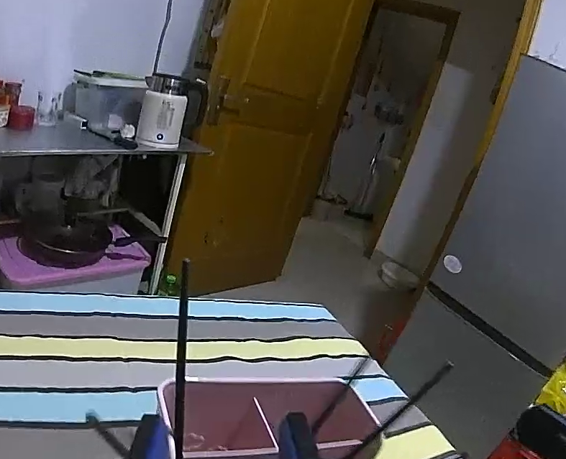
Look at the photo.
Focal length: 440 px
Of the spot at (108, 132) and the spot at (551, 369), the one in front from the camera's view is the spot at (551, 369).
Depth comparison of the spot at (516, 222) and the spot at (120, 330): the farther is the spot at (516, 222).
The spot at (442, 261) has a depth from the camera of 126.0 centimeters.
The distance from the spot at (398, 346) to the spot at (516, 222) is 54.1 centimeters.
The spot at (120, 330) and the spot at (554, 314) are 110.1 centimeters apart.
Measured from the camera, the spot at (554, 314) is 104.5 centimeters away.
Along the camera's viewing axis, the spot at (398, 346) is 134.8 centimeters out.
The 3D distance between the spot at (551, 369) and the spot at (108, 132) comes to 152.5 centimeters.
